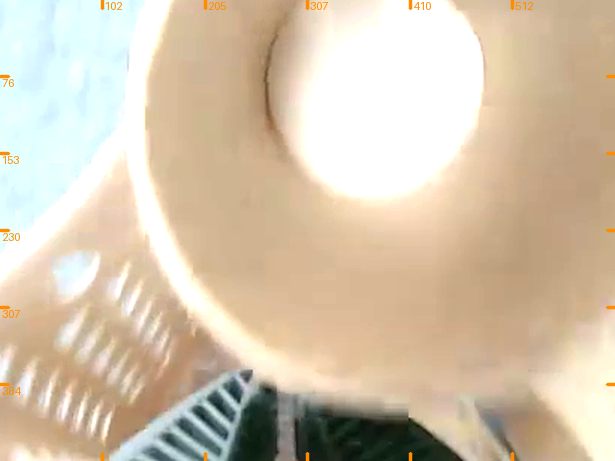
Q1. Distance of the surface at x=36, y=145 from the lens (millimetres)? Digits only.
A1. 291

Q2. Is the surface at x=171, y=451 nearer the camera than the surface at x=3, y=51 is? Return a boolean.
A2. True

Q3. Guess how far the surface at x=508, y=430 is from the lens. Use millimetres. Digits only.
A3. 246

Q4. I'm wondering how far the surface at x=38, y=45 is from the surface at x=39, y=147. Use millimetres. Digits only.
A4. 47

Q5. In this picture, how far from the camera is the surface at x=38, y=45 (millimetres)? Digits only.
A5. 303

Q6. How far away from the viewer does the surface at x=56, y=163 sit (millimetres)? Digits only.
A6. 290

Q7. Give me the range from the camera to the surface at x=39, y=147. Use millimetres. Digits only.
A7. 291

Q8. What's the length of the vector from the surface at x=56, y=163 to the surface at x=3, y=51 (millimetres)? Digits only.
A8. 56

